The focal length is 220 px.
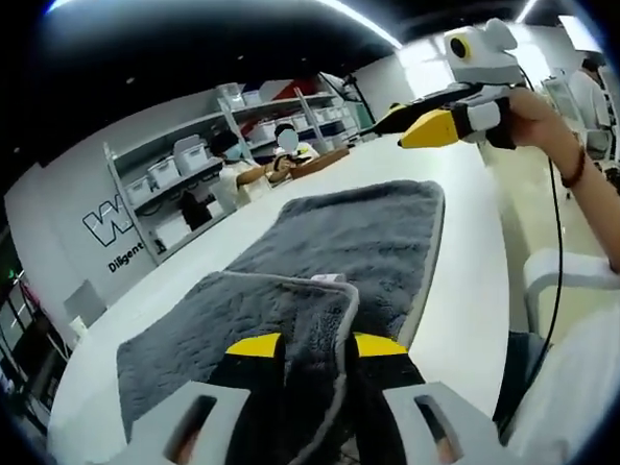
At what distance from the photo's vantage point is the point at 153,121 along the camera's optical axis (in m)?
2.137

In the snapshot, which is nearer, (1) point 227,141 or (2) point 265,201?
(2) point 265,201

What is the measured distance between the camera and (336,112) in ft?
12.765

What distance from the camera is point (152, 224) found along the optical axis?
216.9 centimetres

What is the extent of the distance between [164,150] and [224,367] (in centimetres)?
297.6

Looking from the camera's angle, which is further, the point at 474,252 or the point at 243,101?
the point at 243,101

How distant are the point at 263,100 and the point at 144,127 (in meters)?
2.167

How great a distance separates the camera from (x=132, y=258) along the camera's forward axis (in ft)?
6.391

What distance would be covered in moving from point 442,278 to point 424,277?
0.57 inches

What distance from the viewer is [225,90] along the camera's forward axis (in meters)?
2.298

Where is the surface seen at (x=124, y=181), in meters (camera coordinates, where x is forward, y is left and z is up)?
(1.852, 2.158, 0.604)

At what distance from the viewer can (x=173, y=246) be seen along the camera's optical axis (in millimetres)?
1921

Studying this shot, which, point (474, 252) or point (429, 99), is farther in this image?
point (429, 99)

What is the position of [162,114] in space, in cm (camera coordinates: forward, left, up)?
(221.5, 203.0, 164.2)

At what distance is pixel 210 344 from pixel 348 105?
5.013m

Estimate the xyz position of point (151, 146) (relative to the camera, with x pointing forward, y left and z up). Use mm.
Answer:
(1820, 1720, 947)

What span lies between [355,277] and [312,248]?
103mm

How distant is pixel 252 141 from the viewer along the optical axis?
2919mm

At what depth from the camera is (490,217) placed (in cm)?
16.9

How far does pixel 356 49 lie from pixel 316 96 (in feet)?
5.530

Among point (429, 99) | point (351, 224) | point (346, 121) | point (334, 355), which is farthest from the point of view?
point (346, 121)

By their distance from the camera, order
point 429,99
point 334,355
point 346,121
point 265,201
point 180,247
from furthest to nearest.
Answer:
point 346,121
point 180,247
point 265,201
point 429,99
point 334,355

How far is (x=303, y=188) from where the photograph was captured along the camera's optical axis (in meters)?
0.809
